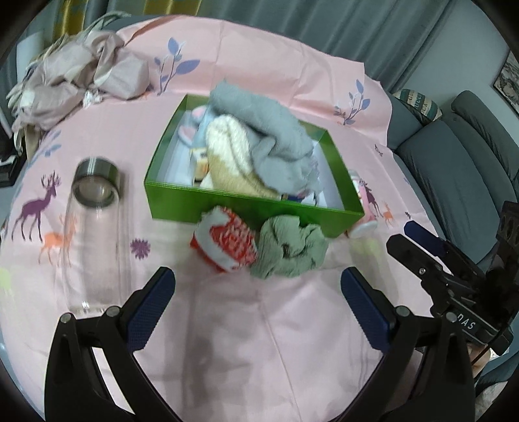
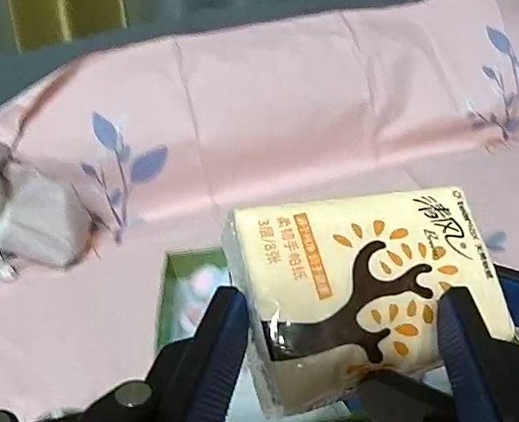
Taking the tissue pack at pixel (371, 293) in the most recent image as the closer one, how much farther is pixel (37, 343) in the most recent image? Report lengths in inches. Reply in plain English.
I'd say 13.6 inches.
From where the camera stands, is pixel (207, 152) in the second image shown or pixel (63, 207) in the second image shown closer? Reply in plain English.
Going with pixel (63, 207) in the second image shown.
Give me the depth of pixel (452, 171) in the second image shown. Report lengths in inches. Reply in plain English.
I'd say 25.3 inches.
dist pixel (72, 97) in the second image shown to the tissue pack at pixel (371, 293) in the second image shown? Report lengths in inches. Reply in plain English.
Around 23.1 inches.
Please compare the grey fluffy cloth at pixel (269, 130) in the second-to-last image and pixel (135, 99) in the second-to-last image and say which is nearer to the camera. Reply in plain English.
The grey fluffy cloth at pixel (269, 130) in the second-to-last image is nearer the lens.
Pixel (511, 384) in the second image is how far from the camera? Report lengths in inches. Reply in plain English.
Roughly 2.9 inches from the viewpoint.
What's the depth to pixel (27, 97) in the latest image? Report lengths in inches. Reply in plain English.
Depth: 22.7 inches.
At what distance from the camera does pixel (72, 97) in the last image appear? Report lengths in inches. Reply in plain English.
Looks like 23.9 inches.
